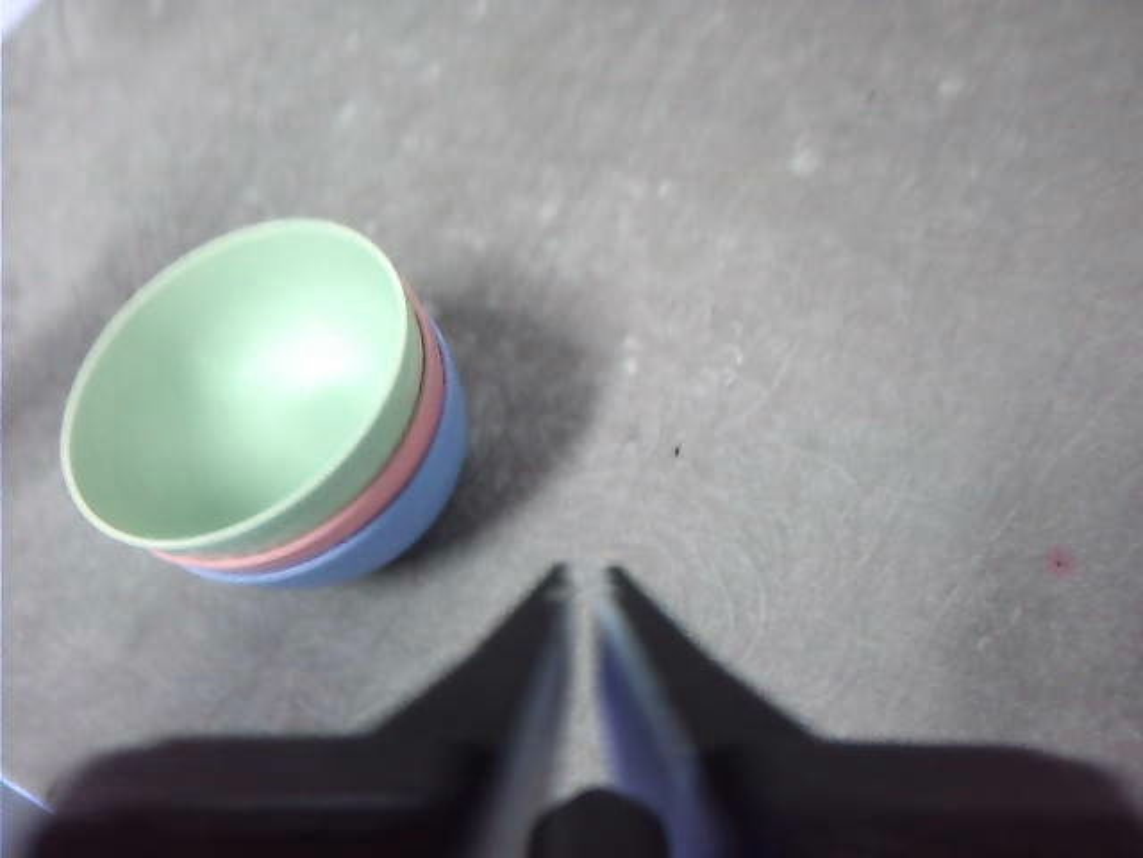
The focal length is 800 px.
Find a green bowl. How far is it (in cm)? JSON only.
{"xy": [243, 397], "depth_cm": 40.3}
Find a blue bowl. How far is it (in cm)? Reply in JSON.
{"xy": [390, 535], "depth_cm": 33.2}
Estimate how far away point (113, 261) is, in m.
0.545
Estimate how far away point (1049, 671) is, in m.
0.296
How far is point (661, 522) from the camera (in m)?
0.360
